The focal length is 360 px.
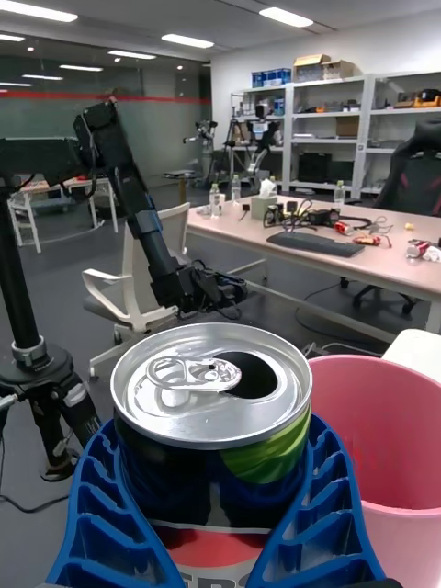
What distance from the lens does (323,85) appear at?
6485mm

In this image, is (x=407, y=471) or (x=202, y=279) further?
(x=202, y=279)

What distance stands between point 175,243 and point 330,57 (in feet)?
19.99

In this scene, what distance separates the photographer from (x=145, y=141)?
24.133 ft

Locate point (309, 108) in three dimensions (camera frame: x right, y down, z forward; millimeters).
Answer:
(1699, -3519, 6754)

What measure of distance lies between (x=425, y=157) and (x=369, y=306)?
1151mm

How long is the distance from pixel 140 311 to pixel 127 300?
0.12m

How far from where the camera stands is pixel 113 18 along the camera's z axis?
5582mm

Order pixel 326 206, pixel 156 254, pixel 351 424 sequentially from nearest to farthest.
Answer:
pixel 351 424 < pixel 156 254 < pixel 326 206

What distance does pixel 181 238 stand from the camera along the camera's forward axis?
1.93m

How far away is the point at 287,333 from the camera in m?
2.48

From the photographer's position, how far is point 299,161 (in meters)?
7.17

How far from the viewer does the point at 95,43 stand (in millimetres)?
6200

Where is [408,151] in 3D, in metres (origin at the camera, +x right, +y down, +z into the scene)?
(1.410, -1.077, 2.665)

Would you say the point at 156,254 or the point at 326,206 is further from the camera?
the point at 326,206

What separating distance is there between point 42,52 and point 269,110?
13.347 feet

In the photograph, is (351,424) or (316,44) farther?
(316,44)

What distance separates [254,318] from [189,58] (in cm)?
695.3

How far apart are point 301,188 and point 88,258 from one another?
4845 millimetres

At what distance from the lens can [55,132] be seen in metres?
6.40

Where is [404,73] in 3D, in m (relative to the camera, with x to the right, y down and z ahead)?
(2.917, -3.498, 5.616)

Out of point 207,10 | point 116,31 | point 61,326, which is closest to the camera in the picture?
point 61,326

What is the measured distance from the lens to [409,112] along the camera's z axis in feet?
18.39
